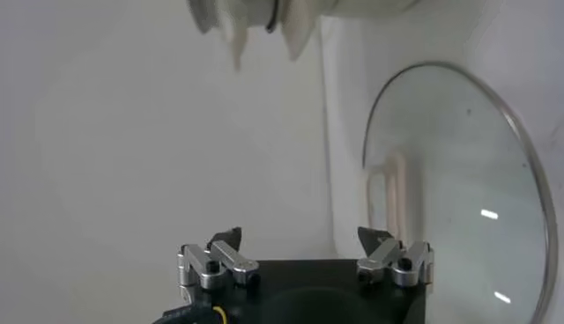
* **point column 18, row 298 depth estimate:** 60.7 centimeters
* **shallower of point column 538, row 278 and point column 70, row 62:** point column 538, row 278
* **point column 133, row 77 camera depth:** 56.8 centimeters
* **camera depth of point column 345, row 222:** 59.2 centimeters
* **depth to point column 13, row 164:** 56.6 centimeters
